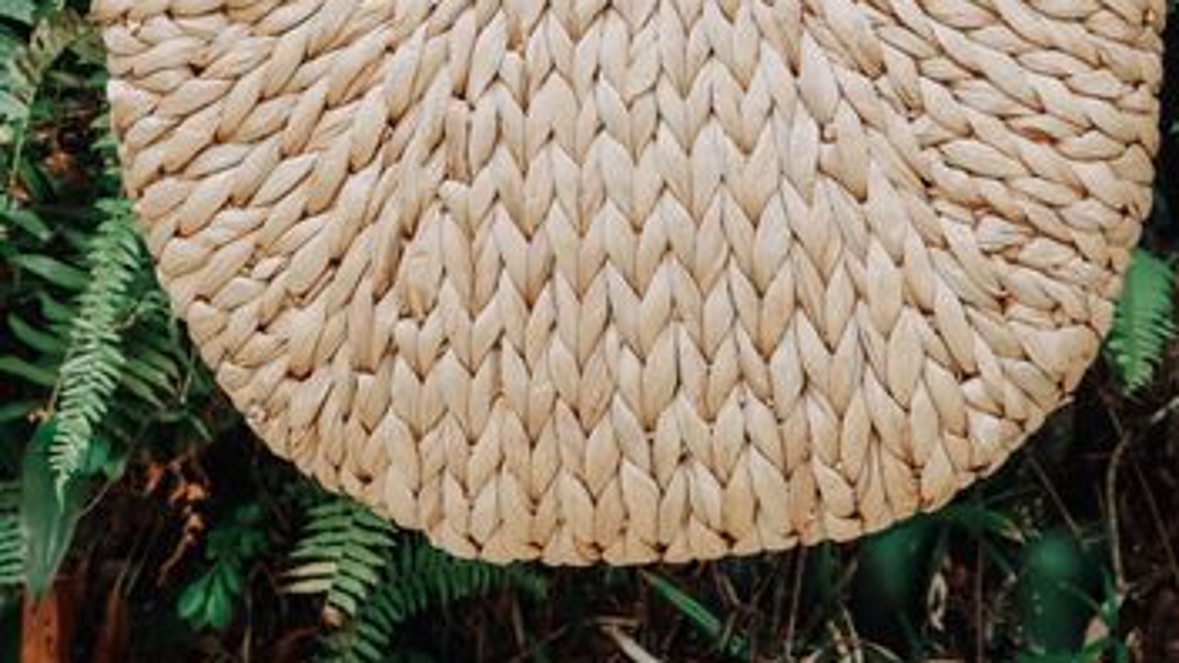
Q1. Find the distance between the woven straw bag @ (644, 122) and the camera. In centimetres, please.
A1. 101.0 centimeters

